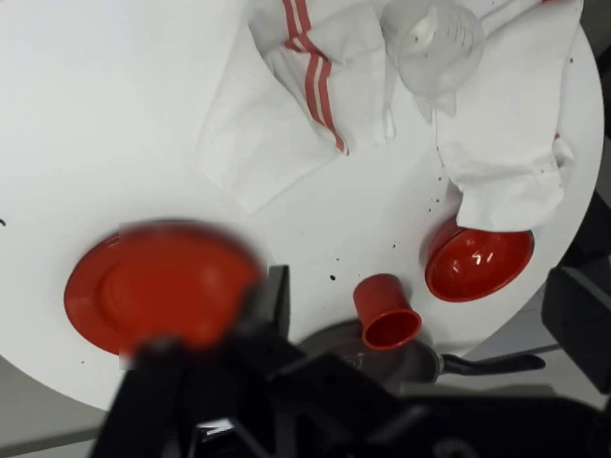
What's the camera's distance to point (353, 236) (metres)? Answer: 0.643 metres.
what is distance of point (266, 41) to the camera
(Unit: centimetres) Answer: 45.8 centimetres.
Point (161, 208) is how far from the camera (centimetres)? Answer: 57.2 centimetres.
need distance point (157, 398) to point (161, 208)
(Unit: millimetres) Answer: 505 millimetres.
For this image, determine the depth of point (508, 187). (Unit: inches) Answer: 22.1 inches.
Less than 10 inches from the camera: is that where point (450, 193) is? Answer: No.
